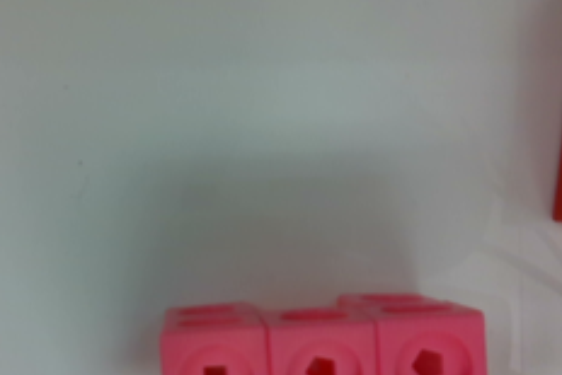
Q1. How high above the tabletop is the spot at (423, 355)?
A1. Its height is 0.033 meters.

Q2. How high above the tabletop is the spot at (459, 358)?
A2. It's 0.036 meters up.

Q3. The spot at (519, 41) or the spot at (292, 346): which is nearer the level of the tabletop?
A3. The spot at (519, 41) is lower.

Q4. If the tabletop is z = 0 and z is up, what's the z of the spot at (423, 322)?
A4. Its height is 0.037 meters.

